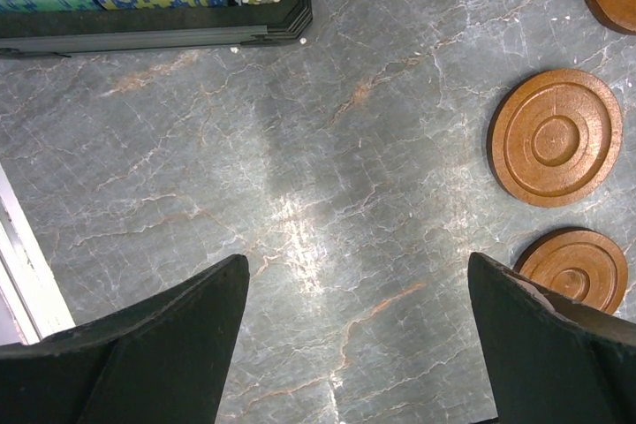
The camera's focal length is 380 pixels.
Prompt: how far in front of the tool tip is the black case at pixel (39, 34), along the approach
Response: 132 mm

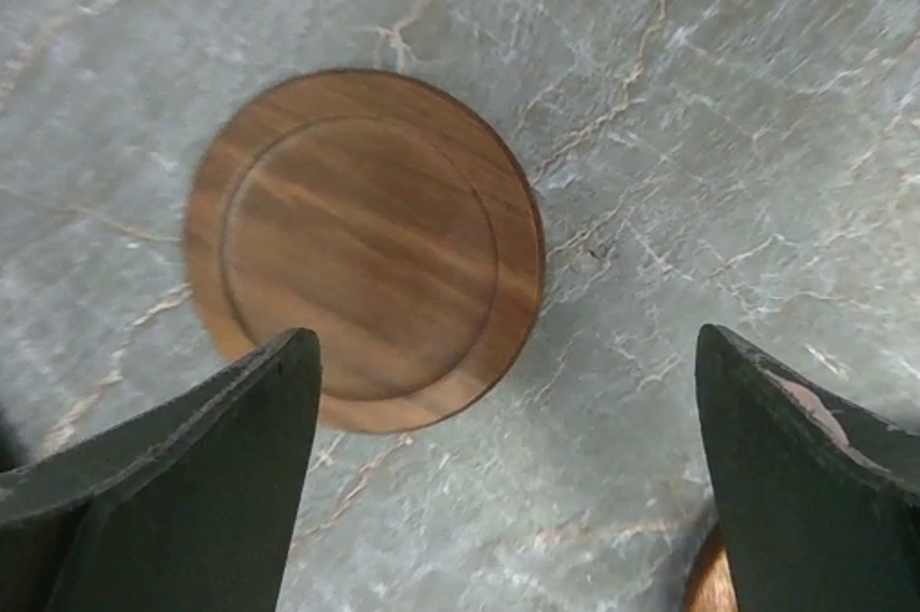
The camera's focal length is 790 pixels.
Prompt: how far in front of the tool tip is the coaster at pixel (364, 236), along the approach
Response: 41 mm

